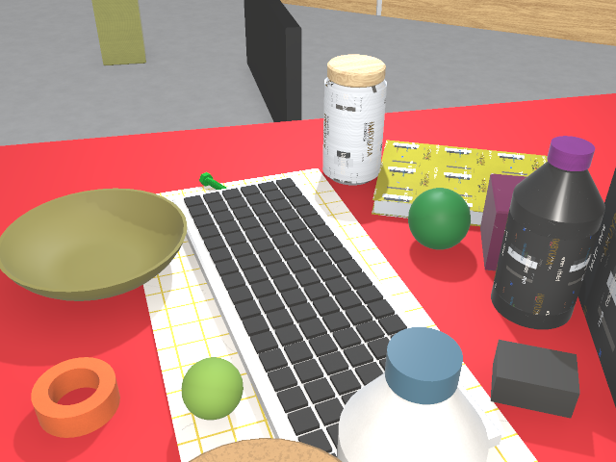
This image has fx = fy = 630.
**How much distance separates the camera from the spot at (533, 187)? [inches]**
17.8 inches

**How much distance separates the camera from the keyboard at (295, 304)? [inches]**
19.3 inches

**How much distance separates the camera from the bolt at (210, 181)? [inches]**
26.1 inches

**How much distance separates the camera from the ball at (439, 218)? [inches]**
21.5 inches

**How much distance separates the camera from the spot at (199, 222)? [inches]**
22.9 inches

